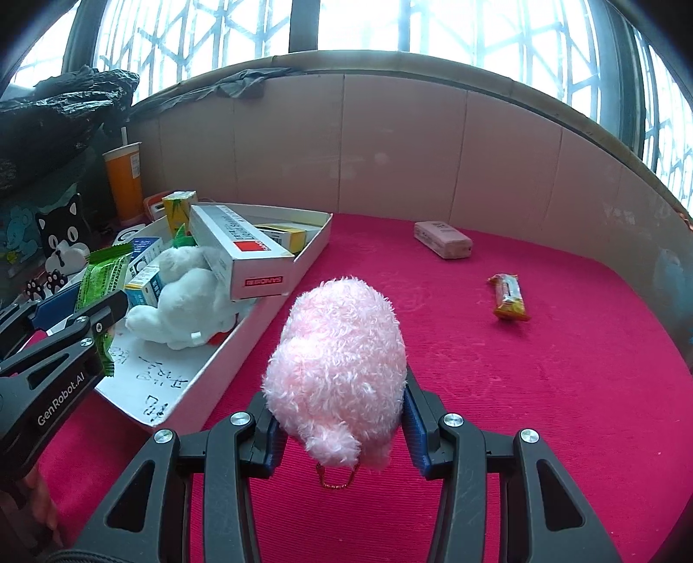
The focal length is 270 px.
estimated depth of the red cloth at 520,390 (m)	0.163
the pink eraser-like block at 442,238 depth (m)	0.309
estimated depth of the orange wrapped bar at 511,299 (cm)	21.9
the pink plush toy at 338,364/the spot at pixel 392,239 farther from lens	spot at pixel 392,239
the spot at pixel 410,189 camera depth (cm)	40.0
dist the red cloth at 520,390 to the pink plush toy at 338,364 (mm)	171
